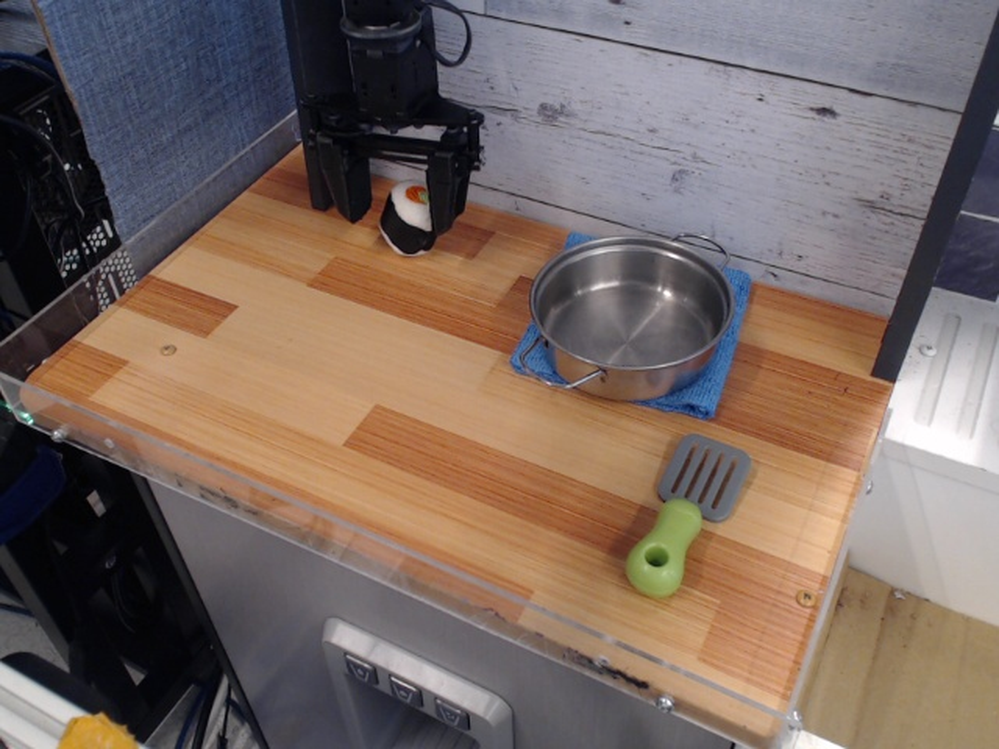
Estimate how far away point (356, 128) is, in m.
0.523
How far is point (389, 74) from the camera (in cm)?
47.2
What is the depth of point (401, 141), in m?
0.509
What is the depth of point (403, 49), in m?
0.469
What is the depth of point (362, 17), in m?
0.457
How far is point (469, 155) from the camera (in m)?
0.494
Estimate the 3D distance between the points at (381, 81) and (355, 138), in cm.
4.6
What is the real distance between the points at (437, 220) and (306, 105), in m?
0.092
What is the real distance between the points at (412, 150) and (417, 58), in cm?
4.7
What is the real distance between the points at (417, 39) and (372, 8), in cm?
3.5
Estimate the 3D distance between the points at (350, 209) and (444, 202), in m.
0.060
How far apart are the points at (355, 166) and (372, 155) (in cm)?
2.3
